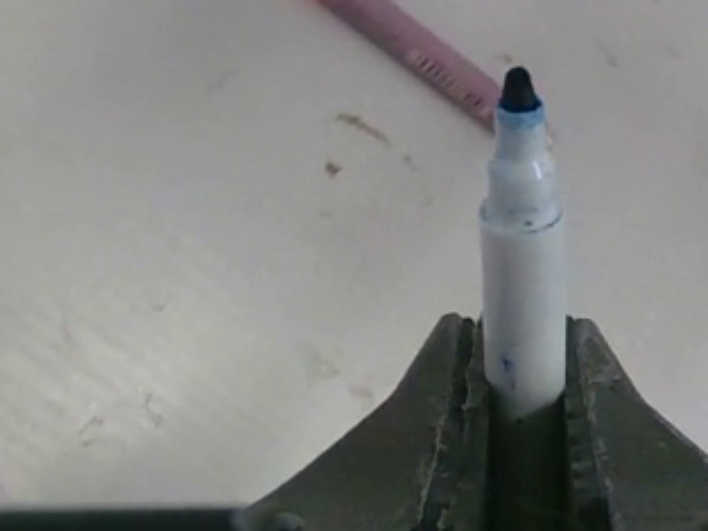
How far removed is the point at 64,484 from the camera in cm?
23.0

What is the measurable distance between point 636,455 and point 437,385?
0.030 m

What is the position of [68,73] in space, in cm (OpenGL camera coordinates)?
(-6.6, 4.6, -24.9)

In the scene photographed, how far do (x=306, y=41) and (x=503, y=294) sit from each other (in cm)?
18.7

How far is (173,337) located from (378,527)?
17.3 cm

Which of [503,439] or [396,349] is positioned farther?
[396,349]

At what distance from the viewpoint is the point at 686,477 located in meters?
0.085

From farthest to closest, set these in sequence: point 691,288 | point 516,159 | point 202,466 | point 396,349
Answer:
point 691,288
point 396,349
point 202,466
point 516,159

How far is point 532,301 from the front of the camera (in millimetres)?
102

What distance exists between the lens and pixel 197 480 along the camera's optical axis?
24.0 cm

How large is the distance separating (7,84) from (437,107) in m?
0.113

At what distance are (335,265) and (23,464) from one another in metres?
0.086

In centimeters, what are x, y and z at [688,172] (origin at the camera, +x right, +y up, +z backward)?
(11.5, 3.2, -32.4)

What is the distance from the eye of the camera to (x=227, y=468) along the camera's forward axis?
24.4cm

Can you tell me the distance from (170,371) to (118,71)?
0.075 meters

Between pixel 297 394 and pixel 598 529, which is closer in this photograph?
pixel 598 529

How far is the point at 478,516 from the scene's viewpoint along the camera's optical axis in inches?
3.83

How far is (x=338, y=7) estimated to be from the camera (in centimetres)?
27.9

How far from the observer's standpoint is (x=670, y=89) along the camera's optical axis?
329mm

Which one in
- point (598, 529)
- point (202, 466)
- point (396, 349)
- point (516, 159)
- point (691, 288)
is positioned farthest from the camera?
point (691, 288)

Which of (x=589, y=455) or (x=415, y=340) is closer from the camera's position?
(x=589, y=455)

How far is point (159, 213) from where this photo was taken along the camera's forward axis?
0.821 feet

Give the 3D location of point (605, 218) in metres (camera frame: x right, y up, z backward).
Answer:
(0.080, 0.015, -0.305)
